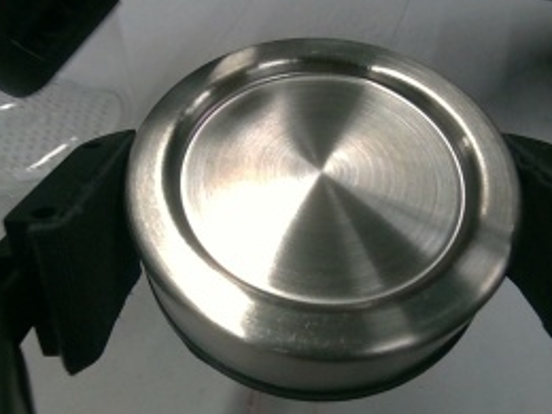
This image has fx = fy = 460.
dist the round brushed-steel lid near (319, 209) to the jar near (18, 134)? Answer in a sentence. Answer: The straight-line distance between the round brushed-steel lid near (319, 209) and the jar near (18, 134) is 19.9 cm.
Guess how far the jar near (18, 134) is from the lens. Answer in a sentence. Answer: Seen from the camera, the jar near (18, 134) lies at a depth of 22.7 cm.
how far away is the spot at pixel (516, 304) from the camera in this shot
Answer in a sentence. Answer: The spot at pixel (516, 304) appears at a camera distance of 18.9 cm.
